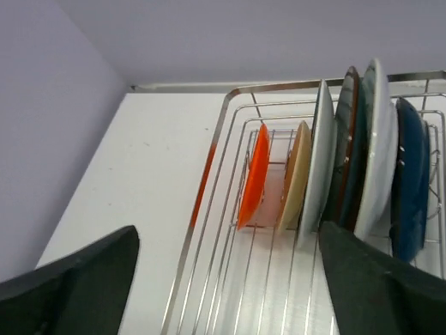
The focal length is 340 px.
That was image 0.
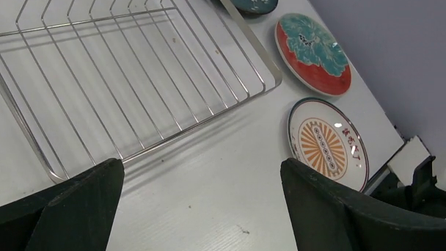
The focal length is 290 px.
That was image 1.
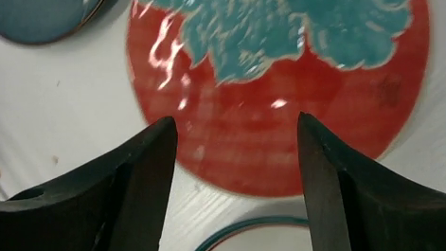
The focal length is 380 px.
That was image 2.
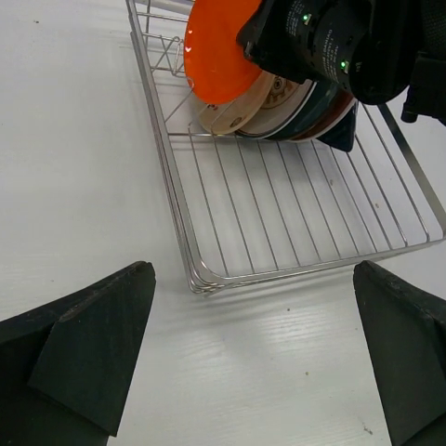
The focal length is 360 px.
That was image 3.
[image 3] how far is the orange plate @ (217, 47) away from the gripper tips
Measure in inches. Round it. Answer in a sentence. Measured from the fingertips, the orange plate @ (217, 47) is 13 in away.
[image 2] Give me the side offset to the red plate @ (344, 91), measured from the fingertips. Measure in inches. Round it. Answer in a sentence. Centering the tool tip on the red plate @ (344, 91) calls for a sideways translation of 3 in right.
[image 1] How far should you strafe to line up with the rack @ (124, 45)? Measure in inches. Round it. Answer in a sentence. Taken left-right from the claw, the rack @ (124, 45) is located 5 in left.
